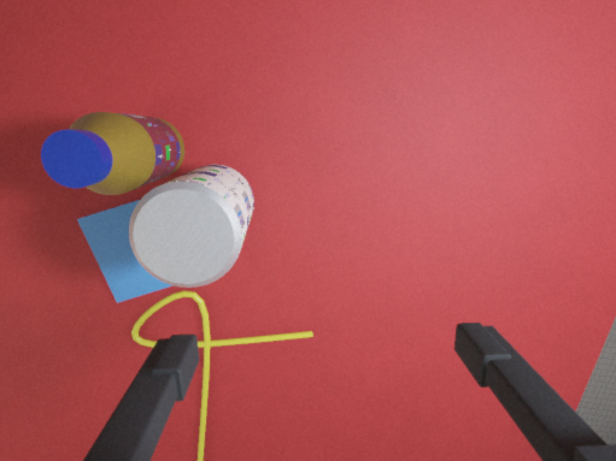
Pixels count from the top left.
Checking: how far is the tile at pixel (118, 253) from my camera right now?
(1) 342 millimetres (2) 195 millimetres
1

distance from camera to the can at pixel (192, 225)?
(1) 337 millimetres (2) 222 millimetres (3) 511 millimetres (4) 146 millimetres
2

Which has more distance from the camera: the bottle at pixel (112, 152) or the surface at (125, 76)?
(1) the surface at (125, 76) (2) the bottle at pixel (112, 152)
1

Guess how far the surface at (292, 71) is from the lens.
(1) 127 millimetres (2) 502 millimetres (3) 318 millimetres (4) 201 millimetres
3

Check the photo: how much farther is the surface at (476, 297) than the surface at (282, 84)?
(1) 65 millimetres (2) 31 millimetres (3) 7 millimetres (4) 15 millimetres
1

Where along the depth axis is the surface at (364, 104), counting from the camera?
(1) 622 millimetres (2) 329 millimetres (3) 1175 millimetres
2

